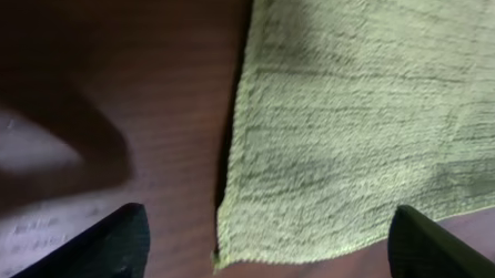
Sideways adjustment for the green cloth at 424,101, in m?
Right by 0.083 m
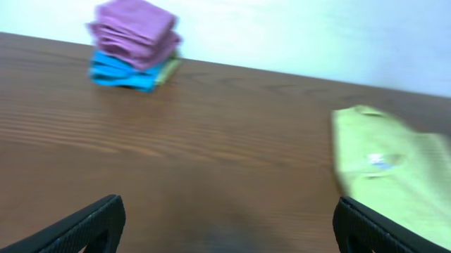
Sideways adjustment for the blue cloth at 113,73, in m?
Left by 0.208 m
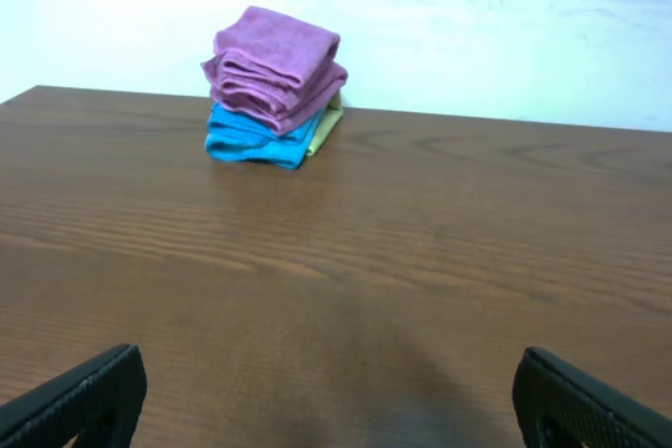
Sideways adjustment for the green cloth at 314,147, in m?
Left by 0.015 m
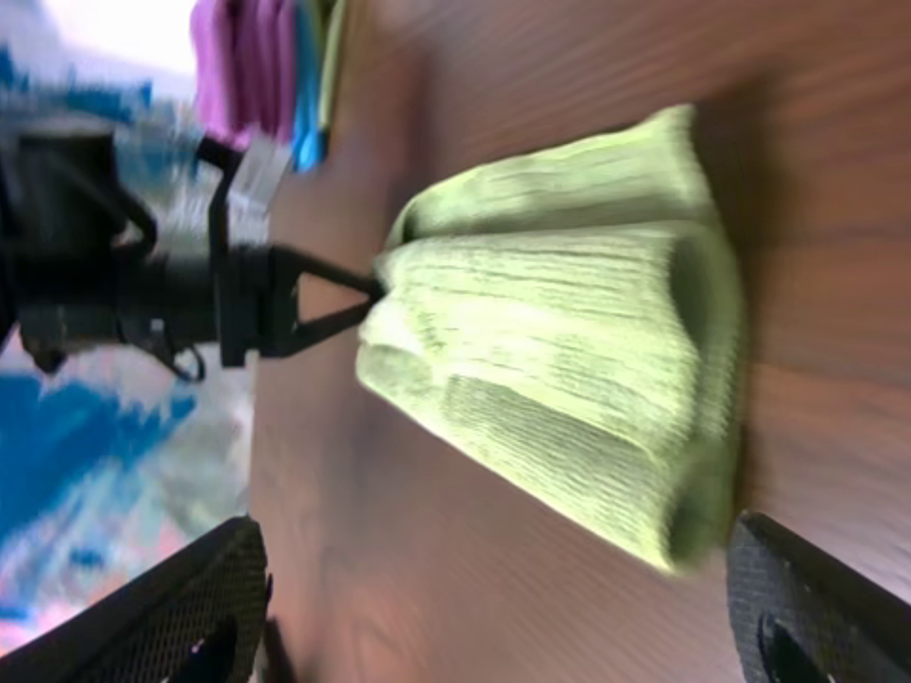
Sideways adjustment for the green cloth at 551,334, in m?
Right by 0.020 m
